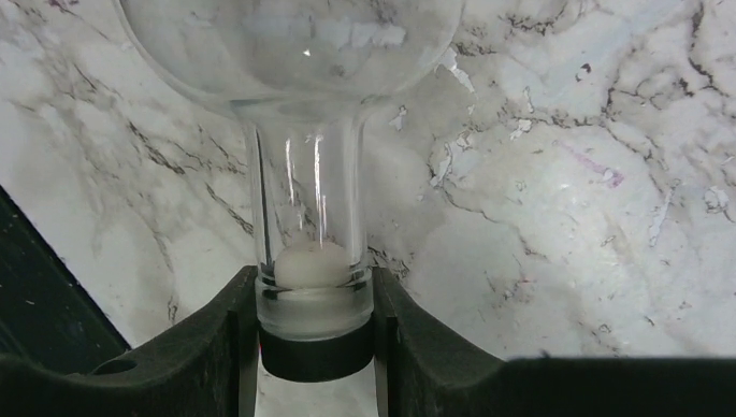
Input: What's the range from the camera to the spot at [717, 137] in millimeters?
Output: 160 millimeters
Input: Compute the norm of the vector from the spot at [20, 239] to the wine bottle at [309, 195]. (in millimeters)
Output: 148 millimeters
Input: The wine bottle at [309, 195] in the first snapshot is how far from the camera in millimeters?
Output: 141 millimeters
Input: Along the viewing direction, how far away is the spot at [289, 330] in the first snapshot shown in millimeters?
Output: 114 millimeters
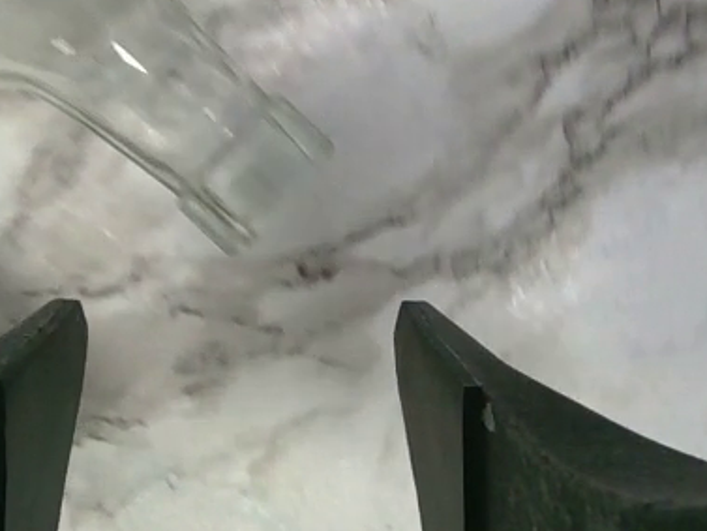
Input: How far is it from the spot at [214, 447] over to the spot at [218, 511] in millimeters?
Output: 17 millimeters
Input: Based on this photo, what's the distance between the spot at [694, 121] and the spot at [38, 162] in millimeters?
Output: 155 millimeters
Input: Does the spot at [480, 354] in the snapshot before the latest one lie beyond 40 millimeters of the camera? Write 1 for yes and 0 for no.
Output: 1
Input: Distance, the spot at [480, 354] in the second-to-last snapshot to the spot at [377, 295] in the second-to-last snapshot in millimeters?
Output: 43 millimeters
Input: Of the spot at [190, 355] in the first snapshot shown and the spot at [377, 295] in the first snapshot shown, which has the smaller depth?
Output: the spot at [190, 355] in the first snapshot shown
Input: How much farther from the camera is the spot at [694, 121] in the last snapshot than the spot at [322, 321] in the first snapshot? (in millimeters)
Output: 79 millimeters
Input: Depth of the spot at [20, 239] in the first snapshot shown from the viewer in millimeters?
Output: 195 millimeters
